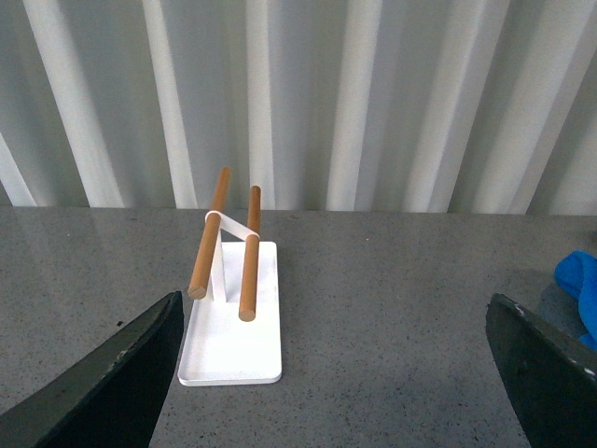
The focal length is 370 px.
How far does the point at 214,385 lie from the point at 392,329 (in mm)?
222

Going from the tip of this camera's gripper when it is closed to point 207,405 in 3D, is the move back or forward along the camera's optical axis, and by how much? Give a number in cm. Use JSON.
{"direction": "forward", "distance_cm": 26.4}

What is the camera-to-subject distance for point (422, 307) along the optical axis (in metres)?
0.499

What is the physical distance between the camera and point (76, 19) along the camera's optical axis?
1.710ft

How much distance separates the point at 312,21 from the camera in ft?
1.786

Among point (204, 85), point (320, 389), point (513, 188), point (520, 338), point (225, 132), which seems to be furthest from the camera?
point (513, 188)

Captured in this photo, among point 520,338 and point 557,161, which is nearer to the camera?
point 520,338

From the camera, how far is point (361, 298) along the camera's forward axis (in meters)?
0.509

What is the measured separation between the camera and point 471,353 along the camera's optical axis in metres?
0.436

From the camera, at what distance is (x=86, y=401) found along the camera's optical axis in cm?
6.2

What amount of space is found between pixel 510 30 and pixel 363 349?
0.537 meters

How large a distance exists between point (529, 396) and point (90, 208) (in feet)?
2.440

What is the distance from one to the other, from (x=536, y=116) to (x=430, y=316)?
0.403 m

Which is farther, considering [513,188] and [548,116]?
[513,188]

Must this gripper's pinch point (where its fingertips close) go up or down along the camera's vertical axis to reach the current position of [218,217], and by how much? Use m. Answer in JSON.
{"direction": "up", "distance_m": 0.034}

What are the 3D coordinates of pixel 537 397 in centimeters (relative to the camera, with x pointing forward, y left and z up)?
(8.1, -5.3, -3.7)

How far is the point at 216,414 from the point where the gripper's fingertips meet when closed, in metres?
0.313

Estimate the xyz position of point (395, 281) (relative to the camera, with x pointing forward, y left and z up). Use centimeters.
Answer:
(54.2, -14.2, -7.5)

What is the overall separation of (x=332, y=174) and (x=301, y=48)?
0.220 m

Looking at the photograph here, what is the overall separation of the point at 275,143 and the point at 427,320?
363 mm

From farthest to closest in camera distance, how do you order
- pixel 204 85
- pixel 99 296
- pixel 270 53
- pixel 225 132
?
1. pixel 225 132
2. pixel 204 85
3. pixel 270 53
4. pixel 99 296

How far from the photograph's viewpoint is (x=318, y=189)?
2.364 feet

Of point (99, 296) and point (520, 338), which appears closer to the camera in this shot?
point (520, 338)

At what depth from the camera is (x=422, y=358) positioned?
0.426 metres

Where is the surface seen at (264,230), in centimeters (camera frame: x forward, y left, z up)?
(64.7, 5.8, -0.1)

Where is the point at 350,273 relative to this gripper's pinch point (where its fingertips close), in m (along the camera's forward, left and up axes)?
(0.450, -0.068, -0.044)

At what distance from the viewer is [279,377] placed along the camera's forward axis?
0.392 meters
